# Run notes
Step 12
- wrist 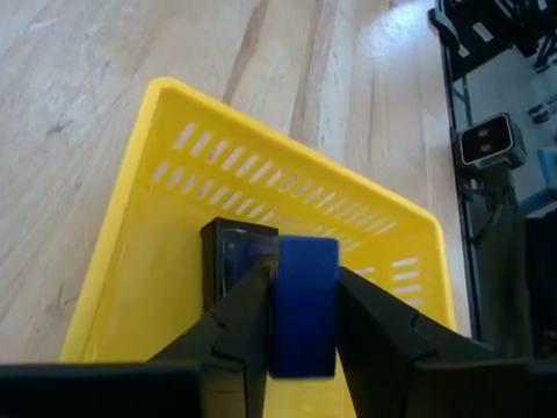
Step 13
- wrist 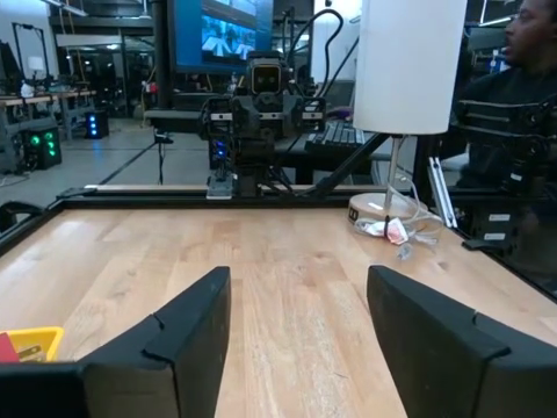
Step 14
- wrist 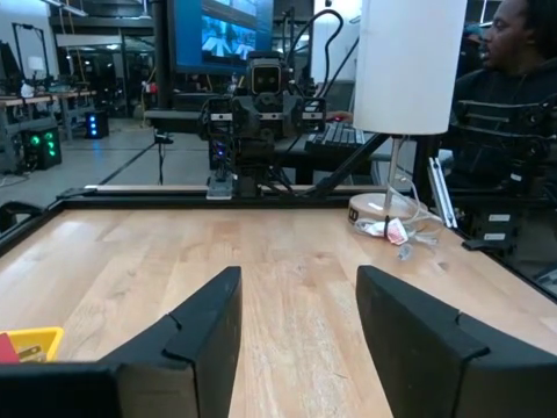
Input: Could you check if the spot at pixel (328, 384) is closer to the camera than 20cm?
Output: No
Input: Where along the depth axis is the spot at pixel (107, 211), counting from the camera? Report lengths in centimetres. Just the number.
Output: 70.4
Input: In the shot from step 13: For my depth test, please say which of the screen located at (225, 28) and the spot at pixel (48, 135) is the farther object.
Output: spot at pixel (48, 135)
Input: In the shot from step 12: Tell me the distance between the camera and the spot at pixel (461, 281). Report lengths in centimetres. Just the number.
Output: 31.2
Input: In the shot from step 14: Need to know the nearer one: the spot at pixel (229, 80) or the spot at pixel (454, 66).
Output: spot at pixel (454, 66)
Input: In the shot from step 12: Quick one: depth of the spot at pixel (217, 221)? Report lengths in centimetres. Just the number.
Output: 16.8
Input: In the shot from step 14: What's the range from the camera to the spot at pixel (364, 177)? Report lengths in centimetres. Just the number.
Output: 94.4
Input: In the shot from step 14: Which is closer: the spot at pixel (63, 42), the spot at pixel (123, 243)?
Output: spot at pixel (123, 243)
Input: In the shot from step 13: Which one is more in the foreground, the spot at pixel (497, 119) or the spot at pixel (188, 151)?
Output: spot at pixel (497, 119)
